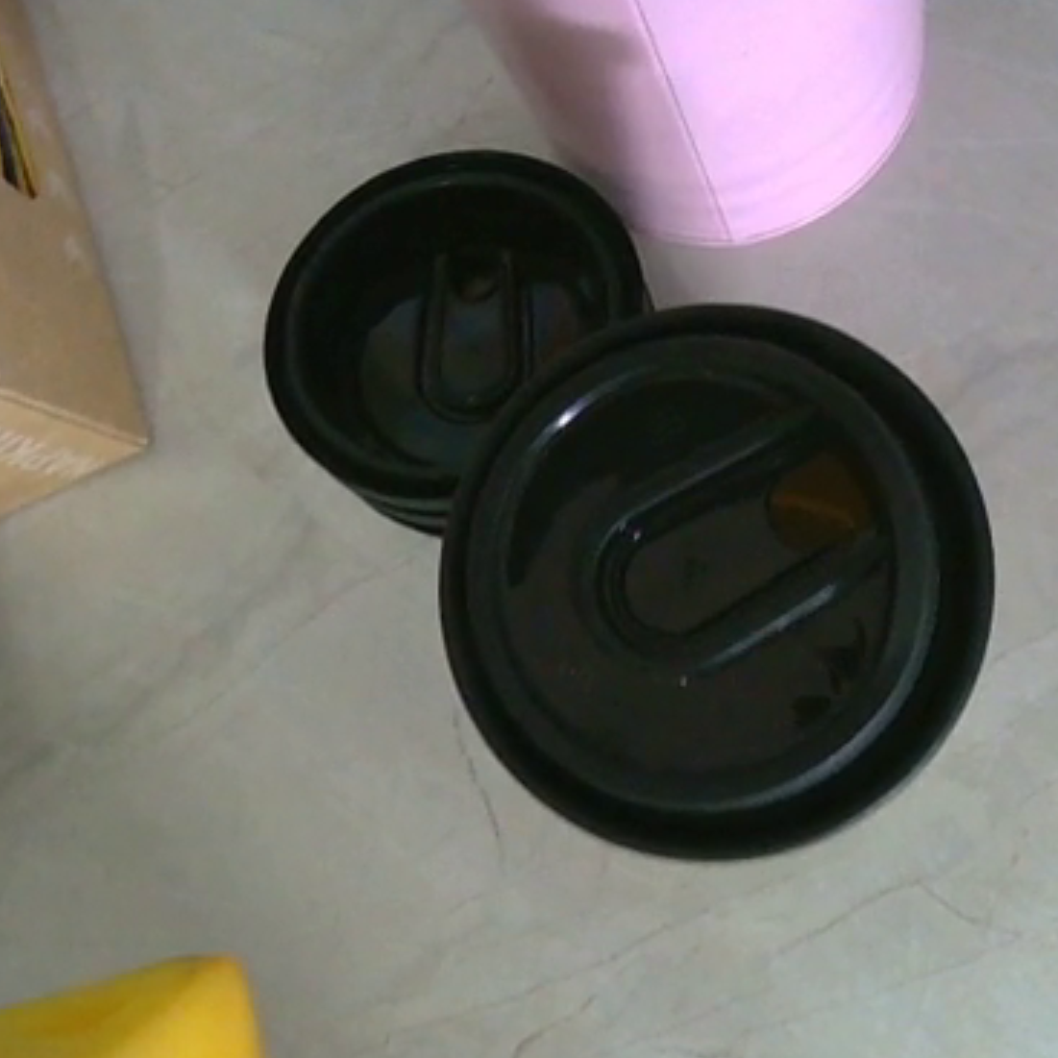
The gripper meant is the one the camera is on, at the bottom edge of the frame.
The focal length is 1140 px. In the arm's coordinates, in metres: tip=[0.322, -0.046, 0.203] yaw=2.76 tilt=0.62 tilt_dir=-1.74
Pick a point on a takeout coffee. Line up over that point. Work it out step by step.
Takeout coffee: pixel (716, 578)
Where the gripper would land: (830, 835)
Error right in the image ~ -0.011 m
Error up in the image ~ 0.047 m
Image right, in the arm's axes = (cos(yaw), sin(yaw)) = (cos(2.76), sin(2.76)) = (-0.928, 0.372)
Image up, in the arm's axes = (-sin(yaw), cos(yaw)) = (-0.372, -0.928)
Move = error right * image right + error up * image up = -0.011 * (-0.928, 0.372) + 0.047 * (-0.372, -0.928) = (-0.007, -0.048) m
New position = tip + move = (0.322, -0.046) + (-0.007, -0.048) = (0.315, -0.094) m
Distance to move = sqrt((-0.007)**2 + (-0.048)**2) = 0.049 m
Lined up to begin with (within 0.02 m)? 0.049 >= 0.02, so no
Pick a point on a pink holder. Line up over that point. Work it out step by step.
Pink holder: pixel (687, 36)
Where the gripper would land: (830, 835)
Error right in the image ~ -0.017 m
Error up in the image ~ 0.150 m
Image right, in the arm's axes = (cos(yaw), sin(yaw)) = (cos(2.76), sin(2.76)) = (-0.928, 0.372)
Image up, in the arm's axes = (-sin(yaw), cos(yaw)) = (-0.372, -0.928)
Move = error right * image right + error up * image up = -0.017 * (-0.928, 0.372) + 0.150 * (-0.372, -0.928) = (-0.040, -0.146) m
New position = tip + move = (0.322, -0.046) + (-0.040, -0.146) = (0.282, -0.192) m
Distance to move = sqrt((-0.040)**2 + (-0.146)**2) = 0.151 m
Lined up to begin with (within 0.02 m)? 0.151 >= 0.02, so no
